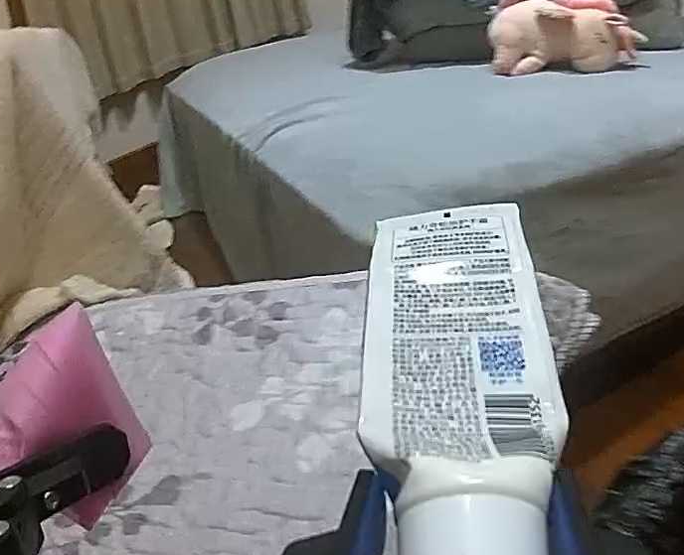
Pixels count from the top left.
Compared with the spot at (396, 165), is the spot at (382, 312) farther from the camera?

No

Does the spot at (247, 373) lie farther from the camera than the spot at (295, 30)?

No

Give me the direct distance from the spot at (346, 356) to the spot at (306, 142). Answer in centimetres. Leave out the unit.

64.3

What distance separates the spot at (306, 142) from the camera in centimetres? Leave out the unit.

98.9

